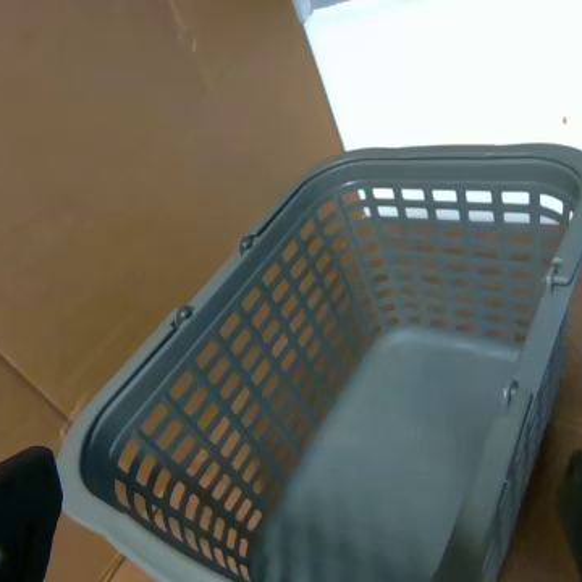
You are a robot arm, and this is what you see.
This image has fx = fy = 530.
left or right of the gripper, the grey basket at [253, 372]?
=> Left
Tell me whether the jaws would still fall short of the grey basket at [253, 372] once pushed 16 cm along their axis.
=> Yes
